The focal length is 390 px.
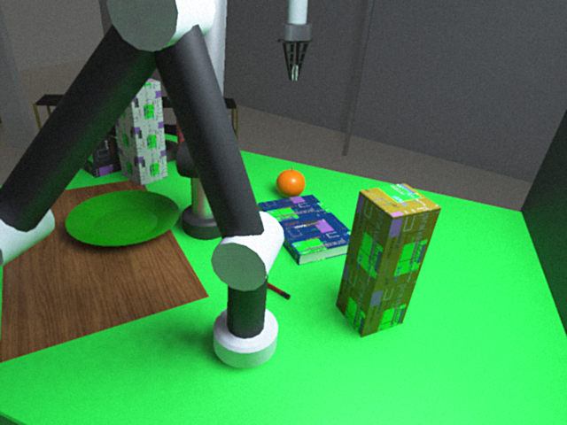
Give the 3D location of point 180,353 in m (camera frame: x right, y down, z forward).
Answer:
(-0.126, 0.173, 0.471)

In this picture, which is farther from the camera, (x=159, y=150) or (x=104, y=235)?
(x=159, y=150)

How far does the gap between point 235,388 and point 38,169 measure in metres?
0.30

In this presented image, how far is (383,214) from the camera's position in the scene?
0.43m

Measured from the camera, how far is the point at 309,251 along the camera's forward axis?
2.099 feet

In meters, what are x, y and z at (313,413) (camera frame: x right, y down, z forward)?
(0.032, 0.219, 0.419)

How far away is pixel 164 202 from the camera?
74.6 centimetres

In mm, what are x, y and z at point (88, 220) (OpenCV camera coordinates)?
(-347, 15, 685)

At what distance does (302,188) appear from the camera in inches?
32.11

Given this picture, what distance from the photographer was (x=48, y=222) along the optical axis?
417 mm

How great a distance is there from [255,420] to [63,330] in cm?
27.0

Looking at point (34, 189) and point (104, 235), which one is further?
point (104, 235)

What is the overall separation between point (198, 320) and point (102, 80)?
12.83 inches

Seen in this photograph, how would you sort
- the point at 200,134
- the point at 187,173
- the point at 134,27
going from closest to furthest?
the point at 134,27 → the point at 200,134 → the point at 187,173

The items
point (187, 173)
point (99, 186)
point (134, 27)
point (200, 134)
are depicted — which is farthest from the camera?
point (99, 186)

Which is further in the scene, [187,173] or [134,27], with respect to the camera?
[187,173]

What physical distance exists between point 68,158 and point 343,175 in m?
0.70

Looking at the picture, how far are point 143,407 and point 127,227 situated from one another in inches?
14.00

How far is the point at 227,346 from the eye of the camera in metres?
0.45

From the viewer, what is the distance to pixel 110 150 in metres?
0.84

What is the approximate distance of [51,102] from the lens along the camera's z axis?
1717 millimetres

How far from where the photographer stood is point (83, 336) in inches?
18.97

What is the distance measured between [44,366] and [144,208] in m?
0.35
